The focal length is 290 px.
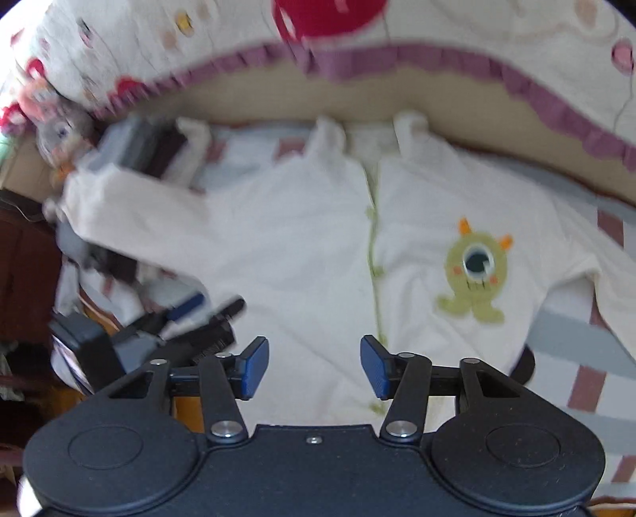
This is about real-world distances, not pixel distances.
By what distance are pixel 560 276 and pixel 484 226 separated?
0.139 meters

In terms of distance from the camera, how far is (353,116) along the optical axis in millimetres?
463

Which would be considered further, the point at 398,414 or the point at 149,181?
the point at 149,181

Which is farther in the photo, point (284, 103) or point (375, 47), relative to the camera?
point (284, 103)

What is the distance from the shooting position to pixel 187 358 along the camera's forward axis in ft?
0.721

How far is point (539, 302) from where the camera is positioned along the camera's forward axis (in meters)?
0.315

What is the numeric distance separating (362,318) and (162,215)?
0.398m

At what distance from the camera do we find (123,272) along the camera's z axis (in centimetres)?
53.1

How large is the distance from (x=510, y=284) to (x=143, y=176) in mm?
635

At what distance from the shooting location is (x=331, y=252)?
45.0 centimetres

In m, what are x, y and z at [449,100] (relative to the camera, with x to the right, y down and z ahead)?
(0.197, -0.242, 0.337)

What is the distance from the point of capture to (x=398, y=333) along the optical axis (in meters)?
0.384

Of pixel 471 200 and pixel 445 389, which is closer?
pixel 445 389

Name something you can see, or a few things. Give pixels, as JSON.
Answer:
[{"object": "soft toy", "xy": [60, 131]}]

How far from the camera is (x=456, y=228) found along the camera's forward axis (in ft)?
1.229

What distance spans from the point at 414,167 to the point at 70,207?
2.152 ft

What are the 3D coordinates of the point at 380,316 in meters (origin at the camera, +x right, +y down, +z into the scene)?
(0.095, 0.062, 0.399)

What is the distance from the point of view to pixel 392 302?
0.395 metres
